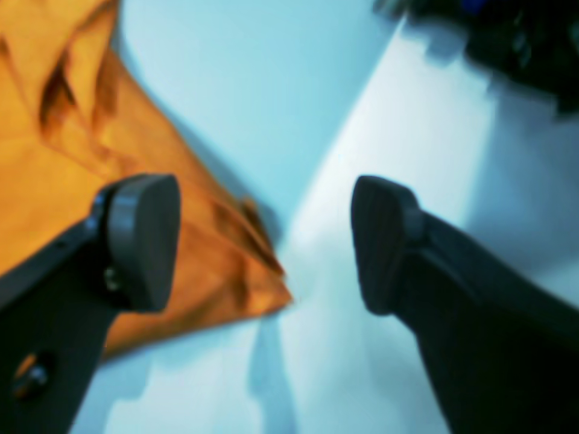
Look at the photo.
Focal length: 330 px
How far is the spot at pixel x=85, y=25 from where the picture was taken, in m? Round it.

0.19 metres from the camera.

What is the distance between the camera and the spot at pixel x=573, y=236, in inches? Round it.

Its depth is about 9 inches.

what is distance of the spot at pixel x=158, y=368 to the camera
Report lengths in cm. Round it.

Around 17 centimetres.

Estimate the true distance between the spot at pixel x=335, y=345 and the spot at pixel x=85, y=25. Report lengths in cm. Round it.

Roughly 24 centimetres in a straight line.

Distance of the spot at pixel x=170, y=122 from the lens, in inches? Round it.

8 inches, roughly.

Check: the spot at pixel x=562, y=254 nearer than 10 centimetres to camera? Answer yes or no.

No

